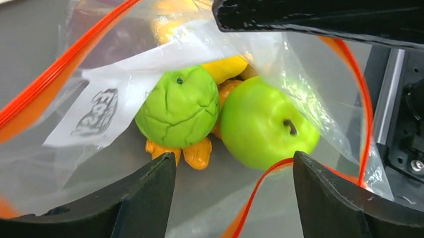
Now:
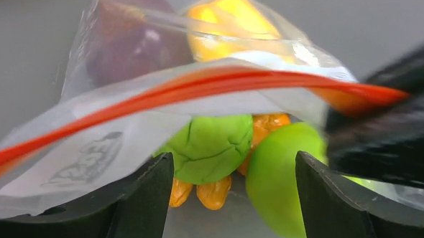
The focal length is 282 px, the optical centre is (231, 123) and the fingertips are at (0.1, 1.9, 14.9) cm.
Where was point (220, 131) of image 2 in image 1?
[190, 97]
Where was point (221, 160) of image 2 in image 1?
[196, 121]
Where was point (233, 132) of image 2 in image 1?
[201, 96]
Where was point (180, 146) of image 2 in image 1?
[161, 115]
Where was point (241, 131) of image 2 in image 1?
[208, 96]
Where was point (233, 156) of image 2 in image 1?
[205, 117]
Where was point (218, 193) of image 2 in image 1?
[201, 154]
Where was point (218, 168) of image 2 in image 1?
[195, 129]
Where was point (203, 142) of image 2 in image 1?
[178, 108]
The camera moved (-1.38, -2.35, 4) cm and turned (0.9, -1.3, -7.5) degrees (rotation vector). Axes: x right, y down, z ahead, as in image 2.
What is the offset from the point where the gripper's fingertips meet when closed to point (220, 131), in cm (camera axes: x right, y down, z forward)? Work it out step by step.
Match in image 1: (190, 97)
Lens distortion: small
With the camera's turn undone = (190, 97) rotated by (-0.9, 1.3, 7.5) degrees = (200, 97)
Disparity in y = 97 - 131 = -34 px
Pixels from centre = 97 - 123 = -26 px
Depth = (focal length * move down - pixels from centre * move ahead) / disparity = (282 * (-2.35) - (-26) * 4) / (-34) = (-662.7 - (-104)) / (-34) = -558.7 / (-34) = 16.4 cm
Right of the camera = (x - centre x) * depth / focal length = (220 - 231) * 16.4 / 282 = -0.6 cm
Down from the camera = (y - centre y) * depth / focal length = (131 - 123) * 16.4 / 282 = 0.5 cm
From the fingertips = (right, down, depth) - fingertips = (-0.6, 0.5, 16.4) - (0.1, 1.9, 14.9) = (-0.7, -1.4, 1.5) cm
Between the fingers? no
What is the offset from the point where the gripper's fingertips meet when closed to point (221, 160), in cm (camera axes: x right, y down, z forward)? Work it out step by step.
Match in image 1: (196, 121)
Lens distortion: small
With the camera's turn undone = (196, 121) rotated by (-0.9, 1.3, 7.5) degrees = (203, 121)
Disparity in y = 121 - 160 = -39 px
Pixels from centre = 121 - 123 = -2 px
Depth = (focal length * move down - pixels from centre * move ahead) / disparity = (282 * (-2.35) - (-2) * 4) / (-39) = (-662.7 - (-8)) / (-39) = -654.7 / (-39) = 16.8 cm
Right of the camera = (x - centre x) * depth / focal length = (221 - 231) * 16.8 / 282 = -0.6 cm
Down from the camera = (y - centre y) * depth / focal length = (160 - 123) * 16.8 / 282 = 2.2 cm
From the fingertips = (right, down, depth) - fingertips = (-0.6, 2.2, 16.8) - (0.1, 1.9, 14.9) = (-0.7, 0.3, 1.9) cm
Between the fingers? maybe
